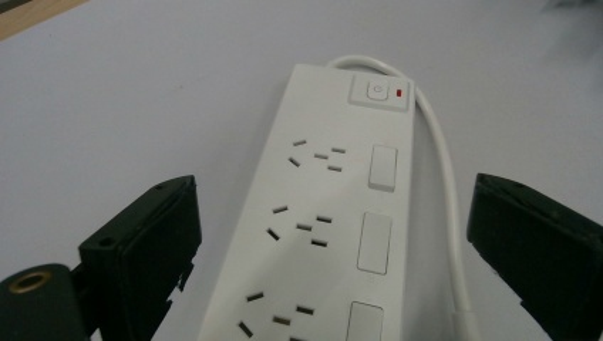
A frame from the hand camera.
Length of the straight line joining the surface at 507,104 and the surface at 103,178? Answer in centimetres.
28.9cm.
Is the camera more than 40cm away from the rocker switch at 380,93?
No.
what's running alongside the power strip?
a white cord runs along the right side of the power strip.
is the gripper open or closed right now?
it's open
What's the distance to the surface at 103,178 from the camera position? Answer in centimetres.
20.3cm.
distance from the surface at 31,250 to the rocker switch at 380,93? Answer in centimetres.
23.0cm.
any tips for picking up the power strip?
grip it across its narrow sides and keep the fingers clear of the cord and the socket slots.
